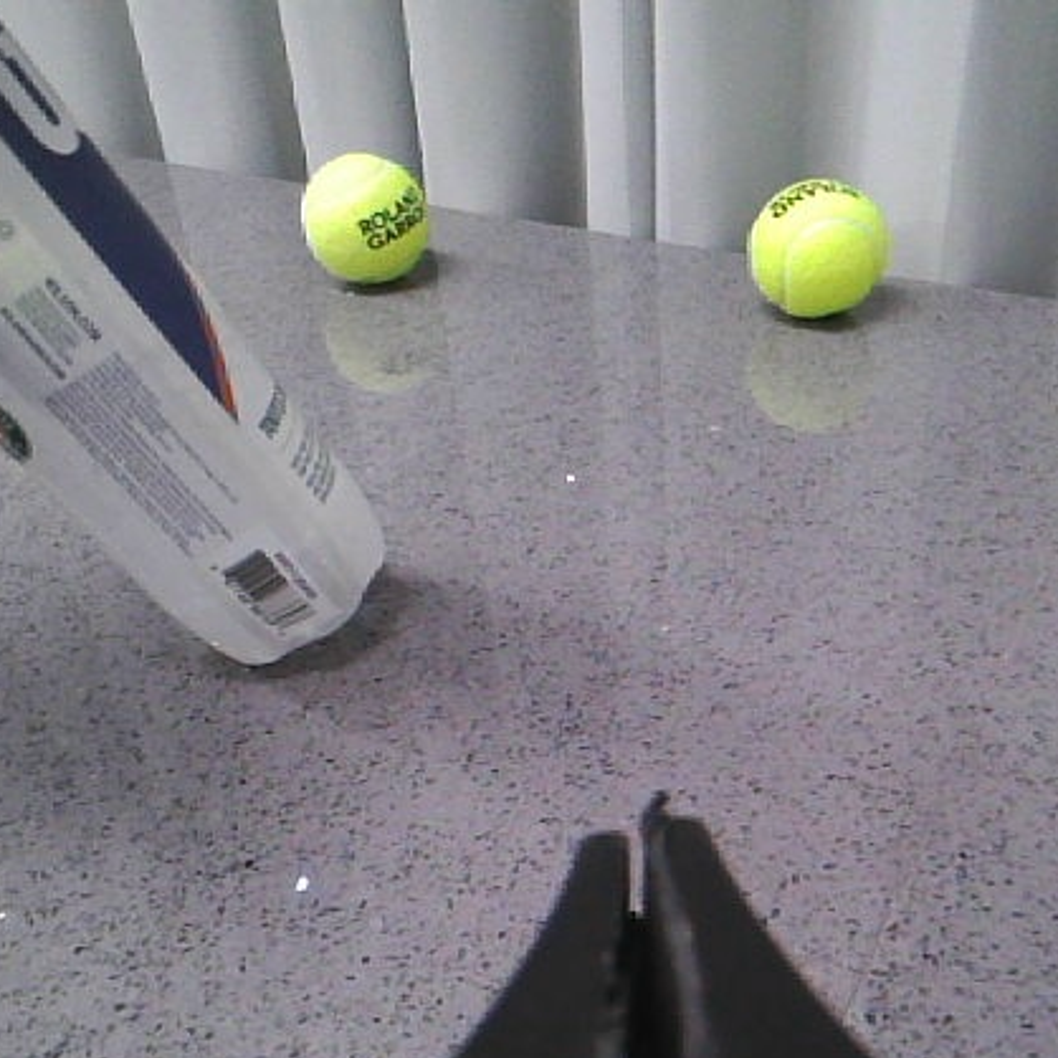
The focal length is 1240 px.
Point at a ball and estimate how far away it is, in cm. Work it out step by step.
Location: (818, 241)
Edge pixels: (768, 298), (869, 197)
Size in the image = sqrt((869 - 768)^2 + (298 - 197)^2) = 143 px
True size: about 6.7 cm
Depth = focal length * true size / size in the image = 1240 * 6.7 / 143 = 58.1 cm
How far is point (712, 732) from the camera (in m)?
0.387
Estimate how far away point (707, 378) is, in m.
0.593
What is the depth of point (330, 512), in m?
0.401
